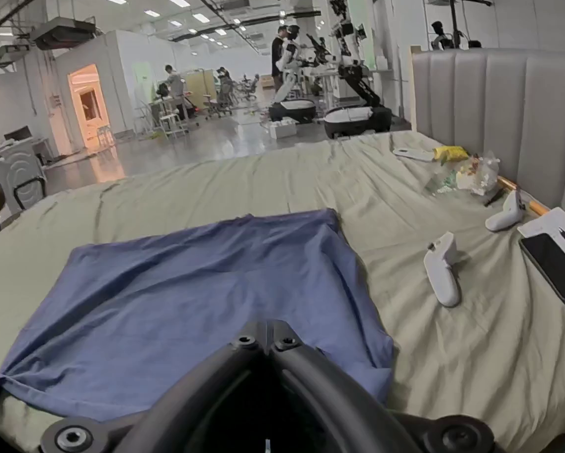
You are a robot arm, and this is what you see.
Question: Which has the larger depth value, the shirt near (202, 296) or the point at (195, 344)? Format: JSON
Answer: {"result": "shirt near (202, 296)"}

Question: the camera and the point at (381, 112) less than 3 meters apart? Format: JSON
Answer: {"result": true}

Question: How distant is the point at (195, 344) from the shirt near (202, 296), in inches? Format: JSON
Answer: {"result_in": 4.0}

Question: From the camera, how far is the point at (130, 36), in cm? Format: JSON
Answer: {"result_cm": 566.7}

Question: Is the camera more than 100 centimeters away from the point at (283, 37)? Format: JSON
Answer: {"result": true}

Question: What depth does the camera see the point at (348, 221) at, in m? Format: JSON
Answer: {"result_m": 0.582}

